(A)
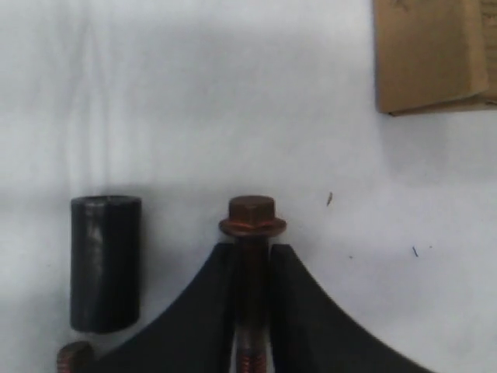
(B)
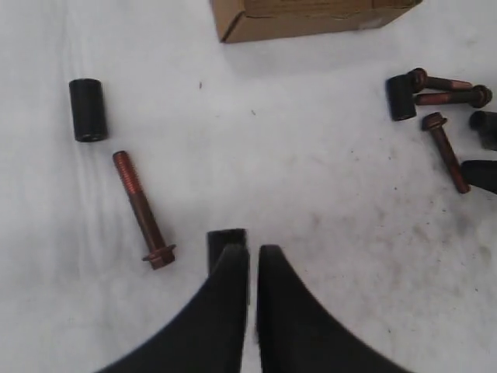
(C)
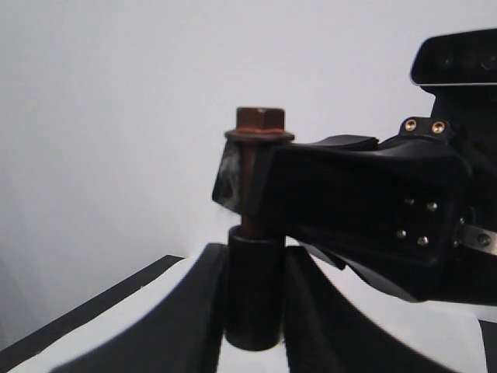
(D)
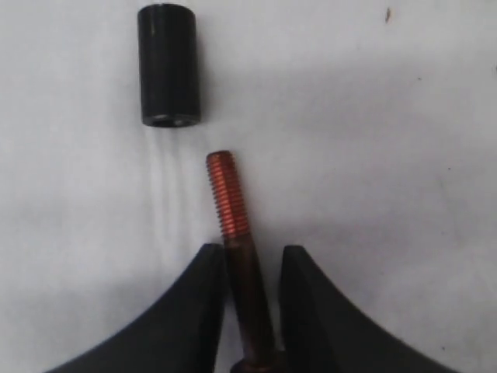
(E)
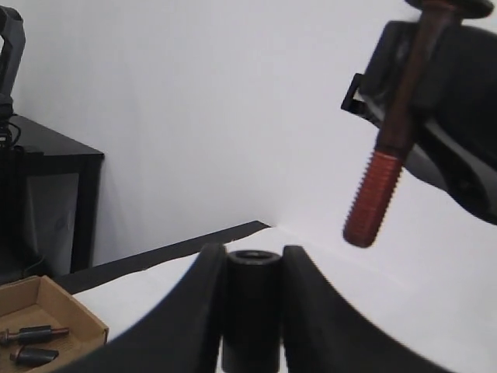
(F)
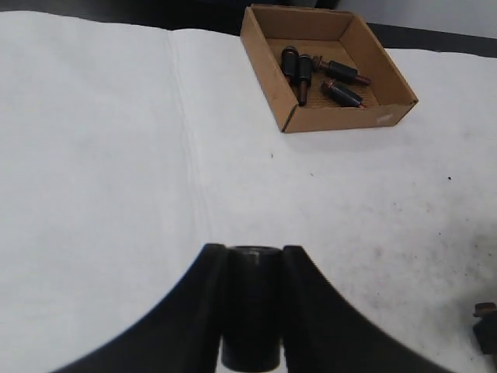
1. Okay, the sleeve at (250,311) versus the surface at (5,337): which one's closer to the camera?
the sleeve at (250,311)
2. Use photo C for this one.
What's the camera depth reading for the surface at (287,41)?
approx. 70.9 cm
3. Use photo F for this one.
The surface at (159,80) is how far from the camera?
approx. 38.1 cm
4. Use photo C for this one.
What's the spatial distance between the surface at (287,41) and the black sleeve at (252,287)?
approx. 66.2 cm
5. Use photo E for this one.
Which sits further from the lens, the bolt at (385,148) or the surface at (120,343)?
the bolt at (385,148)
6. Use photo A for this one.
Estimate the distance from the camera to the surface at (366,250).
approx. 13.5 cm
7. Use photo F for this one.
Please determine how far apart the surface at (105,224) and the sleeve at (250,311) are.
approx. 20.2 cm
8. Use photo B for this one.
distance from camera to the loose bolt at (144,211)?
approx. 22.9 cm
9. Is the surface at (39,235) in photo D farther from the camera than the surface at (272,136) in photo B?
no
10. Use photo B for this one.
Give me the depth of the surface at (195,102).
approx. 25.7 cm
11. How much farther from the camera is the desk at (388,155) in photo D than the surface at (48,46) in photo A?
2.2 cm
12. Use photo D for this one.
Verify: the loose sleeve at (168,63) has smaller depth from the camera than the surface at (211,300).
no
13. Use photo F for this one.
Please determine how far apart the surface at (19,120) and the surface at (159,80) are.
approx. 12.8 cm
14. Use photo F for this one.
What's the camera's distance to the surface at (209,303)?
approx. 8.3 cm
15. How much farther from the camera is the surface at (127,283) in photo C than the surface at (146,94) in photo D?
67.8 cm
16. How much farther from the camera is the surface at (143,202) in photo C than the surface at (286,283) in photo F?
82.9 cm
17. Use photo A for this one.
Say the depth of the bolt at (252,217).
approx. 10.6 cm
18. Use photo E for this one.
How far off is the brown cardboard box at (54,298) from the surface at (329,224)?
approx. 56.7 cm
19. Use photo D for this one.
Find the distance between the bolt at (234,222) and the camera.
approx. 11.4 cm
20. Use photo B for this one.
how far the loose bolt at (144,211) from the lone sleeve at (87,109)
approx. 6.6 cm
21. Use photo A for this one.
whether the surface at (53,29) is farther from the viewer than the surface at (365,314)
no
